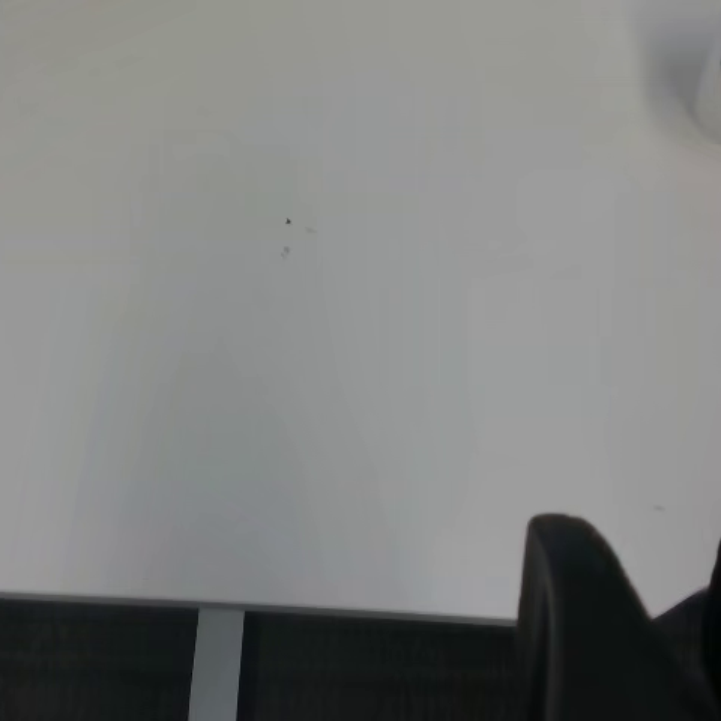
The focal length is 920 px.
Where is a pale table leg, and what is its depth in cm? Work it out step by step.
Pixel: (218, 654)
Edges: (194, 663), (239, 667)
Apparent size = √((239 - 194)² + (667 - 663)²) = 45 px
True size ≈ 5.7 cm
Distance = focal length × true size / apparent size = 920 × 5.7 / 45 = 116.5 cm
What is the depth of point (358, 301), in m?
0.539
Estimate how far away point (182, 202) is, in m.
0.572
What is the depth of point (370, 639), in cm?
118.2
